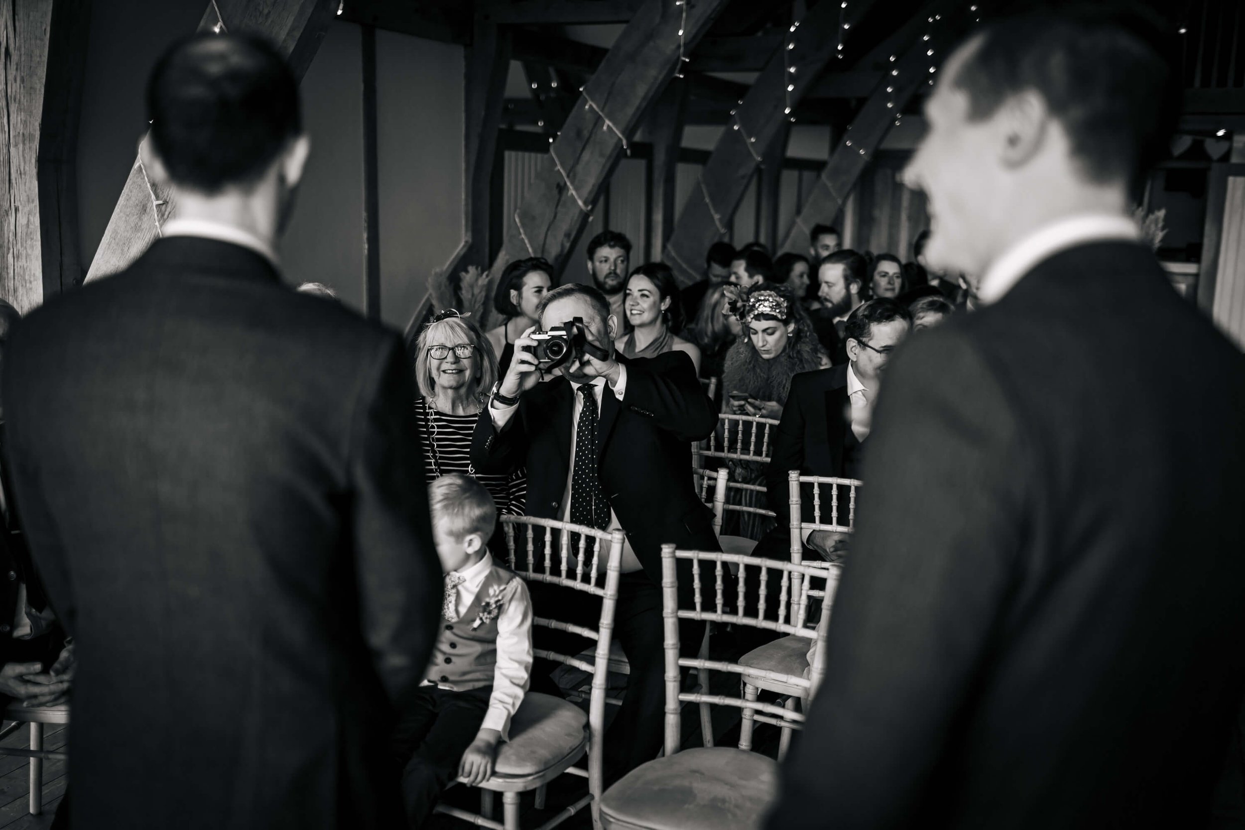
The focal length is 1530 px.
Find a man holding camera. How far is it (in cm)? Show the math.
Position in the image: (606, 482)
Endpoints: (573, 284), (651, 758)
Size in the image = √((651 - 573)² + (758 - 284)²) = 480 px
Physical size ≈ 114.8 cm
Distance = focal length × physical size / size in the image = 1530 × 114.8 / 480 = 365.9 cm
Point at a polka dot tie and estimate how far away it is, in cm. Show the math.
Position in the image: (586, 469)
Endpoints: (584, 384), (589, 527)
Size in the image = √((589 - 584)² + (527 - 384)²) = 143 px
Physical size ≈ 34.5 cm
Distance = focal length × physical size / size in the image = 1530 × 34.5 / 143 = 369.1 cm
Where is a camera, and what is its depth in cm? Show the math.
Position in the image: (563, 345)
Endpoints: (524, 347), (608, 351)
Size in the image = √((608 - 524)² + (351 - 347)²) = 84 px
Physical size ≈ 18.8 cm
Distance = focal length × physical size / size in the image = 1530 × 18.8 / 84 = 342.4 cm
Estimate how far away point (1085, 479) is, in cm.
186.2
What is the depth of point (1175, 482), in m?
1.882
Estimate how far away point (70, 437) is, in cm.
214.9
